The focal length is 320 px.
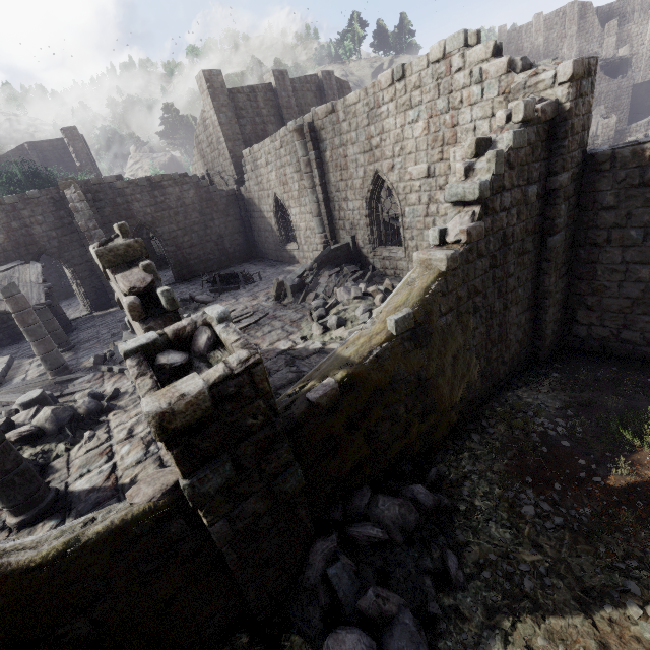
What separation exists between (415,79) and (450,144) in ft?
7.26

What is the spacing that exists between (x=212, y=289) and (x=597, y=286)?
53.6ft

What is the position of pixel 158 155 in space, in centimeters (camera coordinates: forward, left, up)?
(7194, 3676, 3743)

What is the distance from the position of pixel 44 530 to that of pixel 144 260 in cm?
482

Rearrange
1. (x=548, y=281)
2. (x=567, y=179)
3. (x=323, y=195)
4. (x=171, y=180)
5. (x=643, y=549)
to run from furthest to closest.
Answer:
1. (x=171, y=180)
2. (x=323, y=195)
3. (x=548, y=281)
4. (x=567, y=179)
5. (x=643, y=549)

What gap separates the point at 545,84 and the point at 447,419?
7903 millimetres

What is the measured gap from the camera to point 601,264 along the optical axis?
8.89 meters

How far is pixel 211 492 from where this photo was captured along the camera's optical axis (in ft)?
13.0

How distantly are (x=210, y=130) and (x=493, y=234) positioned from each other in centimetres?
2281

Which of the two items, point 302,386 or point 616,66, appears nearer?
point 302,386

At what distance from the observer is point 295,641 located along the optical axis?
4.89 meters

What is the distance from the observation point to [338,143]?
44.0 feet

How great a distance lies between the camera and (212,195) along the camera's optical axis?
21969 millimetres

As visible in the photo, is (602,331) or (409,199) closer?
(602,331)

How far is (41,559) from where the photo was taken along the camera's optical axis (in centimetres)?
350

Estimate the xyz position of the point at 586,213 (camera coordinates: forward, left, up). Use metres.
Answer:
(8.62, -6.94, 2.95)

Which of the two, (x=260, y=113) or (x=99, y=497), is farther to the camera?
(x=260, y=113)

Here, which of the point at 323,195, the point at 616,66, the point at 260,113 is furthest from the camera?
the point at 616,66

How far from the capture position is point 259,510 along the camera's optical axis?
4520mm

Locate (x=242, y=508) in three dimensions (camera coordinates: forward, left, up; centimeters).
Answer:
(433, 110, -244)

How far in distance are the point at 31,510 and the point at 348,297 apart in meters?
8.87

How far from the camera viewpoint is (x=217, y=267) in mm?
23297

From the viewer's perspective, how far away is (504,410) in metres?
7.95
